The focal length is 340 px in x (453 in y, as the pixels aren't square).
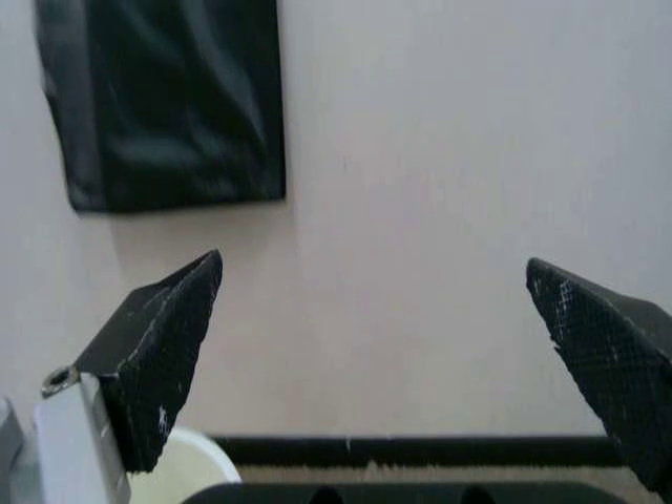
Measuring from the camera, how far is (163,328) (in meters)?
0.08

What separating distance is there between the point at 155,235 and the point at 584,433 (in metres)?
0.78

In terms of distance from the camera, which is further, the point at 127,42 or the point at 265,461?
the point at 265,461

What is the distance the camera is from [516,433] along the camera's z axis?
0.61 m

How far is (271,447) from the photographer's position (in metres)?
0.64

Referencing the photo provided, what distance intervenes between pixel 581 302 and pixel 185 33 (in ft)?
1.51

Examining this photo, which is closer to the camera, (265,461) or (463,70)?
(463,70)

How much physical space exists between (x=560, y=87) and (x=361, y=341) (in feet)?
1.31

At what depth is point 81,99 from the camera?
0.42m

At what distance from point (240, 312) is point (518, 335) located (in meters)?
0.46

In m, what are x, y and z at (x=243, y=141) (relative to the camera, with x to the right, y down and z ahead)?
(-0.121, -0.114, 0.460)

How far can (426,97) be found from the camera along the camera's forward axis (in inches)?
18.53

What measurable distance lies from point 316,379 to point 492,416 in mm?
318

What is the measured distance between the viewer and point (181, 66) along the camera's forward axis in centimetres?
42.8

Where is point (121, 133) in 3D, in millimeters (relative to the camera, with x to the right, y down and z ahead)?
(-271, -116, 434)

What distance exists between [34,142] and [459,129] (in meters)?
0.63

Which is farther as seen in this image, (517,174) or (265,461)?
(265,461)

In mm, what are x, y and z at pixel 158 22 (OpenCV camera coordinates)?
(-210, -209, 408)

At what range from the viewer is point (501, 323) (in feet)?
1.82

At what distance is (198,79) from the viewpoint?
0.43m

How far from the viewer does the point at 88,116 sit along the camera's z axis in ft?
1.38
